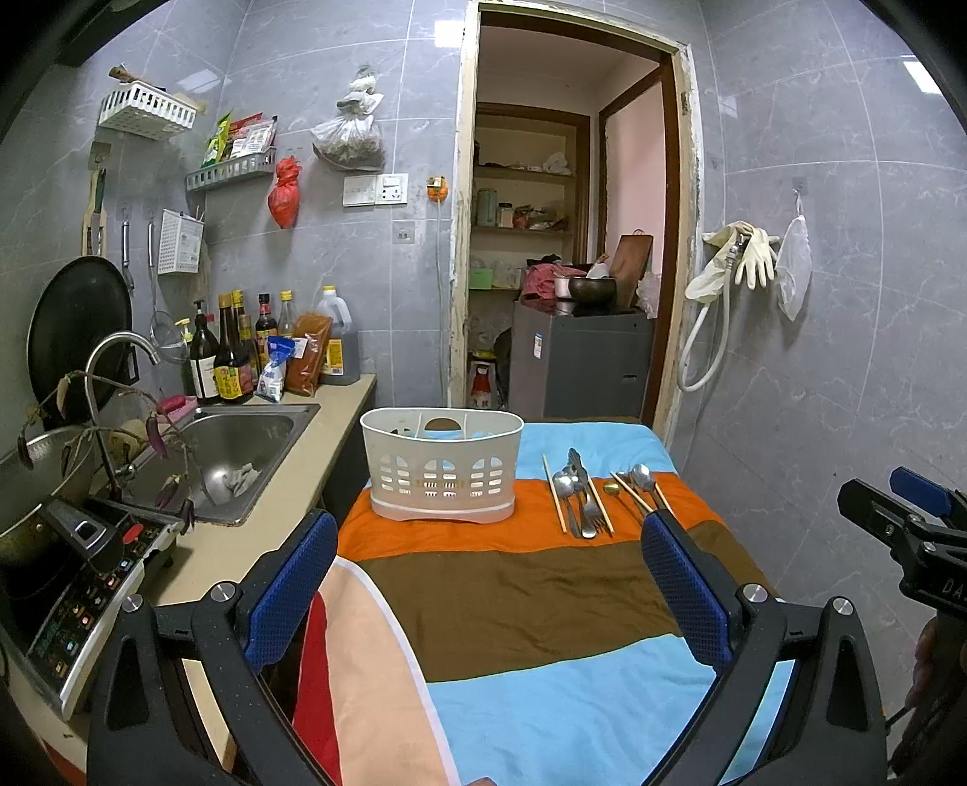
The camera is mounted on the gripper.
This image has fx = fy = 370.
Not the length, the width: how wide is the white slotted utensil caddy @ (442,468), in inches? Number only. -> 7.0
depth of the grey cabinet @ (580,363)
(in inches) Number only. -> 57.1
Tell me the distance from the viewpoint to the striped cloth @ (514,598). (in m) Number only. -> 0.342
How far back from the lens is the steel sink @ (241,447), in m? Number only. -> 0.742
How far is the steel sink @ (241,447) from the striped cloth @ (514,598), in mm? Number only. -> 736
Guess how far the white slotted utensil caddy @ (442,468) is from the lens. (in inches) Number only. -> 16.3
